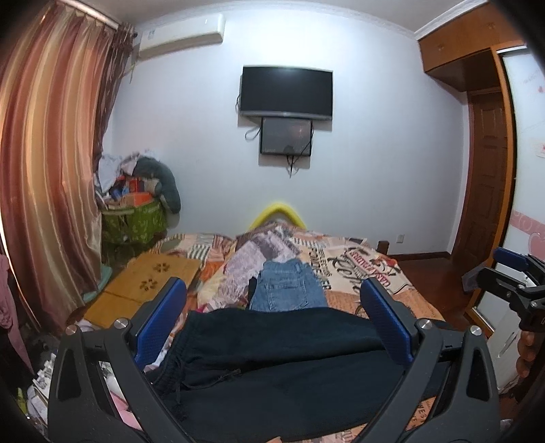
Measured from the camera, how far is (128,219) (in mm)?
1288

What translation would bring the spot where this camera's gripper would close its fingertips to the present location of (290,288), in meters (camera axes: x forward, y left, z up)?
(0.472, -0.050, -0.171)

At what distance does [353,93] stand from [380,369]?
186.0cm

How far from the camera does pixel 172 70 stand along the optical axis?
1.376m

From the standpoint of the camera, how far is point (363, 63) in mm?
1355

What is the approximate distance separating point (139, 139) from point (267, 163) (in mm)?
1232

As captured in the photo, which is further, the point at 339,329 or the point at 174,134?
the point at 174,134

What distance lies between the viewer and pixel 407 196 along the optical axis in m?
1.727

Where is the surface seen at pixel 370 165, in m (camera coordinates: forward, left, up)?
(1.646, -0.846, 0.472)

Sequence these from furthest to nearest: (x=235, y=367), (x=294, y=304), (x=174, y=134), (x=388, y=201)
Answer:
1. (x=388, y=201)
2. (x=174, y=134)
3. (x=294, y=304)
4. (x=235, y=367)

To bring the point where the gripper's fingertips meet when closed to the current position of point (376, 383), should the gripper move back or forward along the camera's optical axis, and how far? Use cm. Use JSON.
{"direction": "forward", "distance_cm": 12.8}

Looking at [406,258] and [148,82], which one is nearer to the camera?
[148,82]

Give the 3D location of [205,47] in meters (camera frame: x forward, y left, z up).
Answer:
(1.321, 0.604, 1.529)

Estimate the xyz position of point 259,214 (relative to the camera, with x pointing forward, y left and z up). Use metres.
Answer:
(1.777, 0.121, 0.041)

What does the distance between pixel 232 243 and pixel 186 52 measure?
1760mm

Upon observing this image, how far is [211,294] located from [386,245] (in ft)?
3.468

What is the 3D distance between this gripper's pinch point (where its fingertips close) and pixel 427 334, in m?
0.097

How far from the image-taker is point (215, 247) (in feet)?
3.736

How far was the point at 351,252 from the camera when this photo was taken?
886mm

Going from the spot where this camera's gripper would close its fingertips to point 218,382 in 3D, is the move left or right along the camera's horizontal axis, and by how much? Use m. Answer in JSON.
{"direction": "left", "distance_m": 0.105}

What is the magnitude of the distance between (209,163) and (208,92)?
0.622 m

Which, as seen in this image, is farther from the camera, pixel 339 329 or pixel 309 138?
pixel 309 138

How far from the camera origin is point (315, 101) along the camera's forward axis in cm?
142.9

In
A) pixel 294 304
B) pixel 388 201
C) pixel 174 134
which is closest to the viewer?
pixel 294 304

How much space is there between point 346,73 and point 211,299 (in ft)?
6.187

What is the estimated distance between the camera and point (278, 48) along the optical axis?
4.398 ft

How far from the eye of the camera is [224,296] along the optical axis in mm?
637
